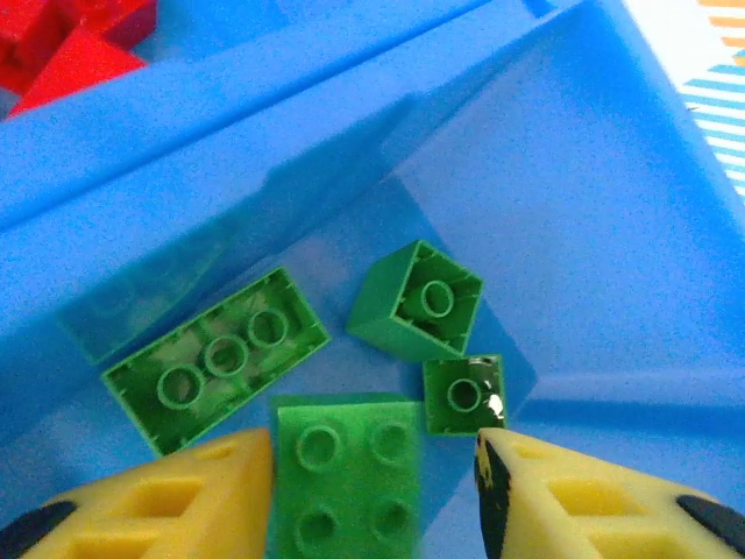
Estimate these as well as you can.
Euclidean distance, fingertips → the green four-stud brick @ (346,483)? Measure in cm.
0.8 centimeters

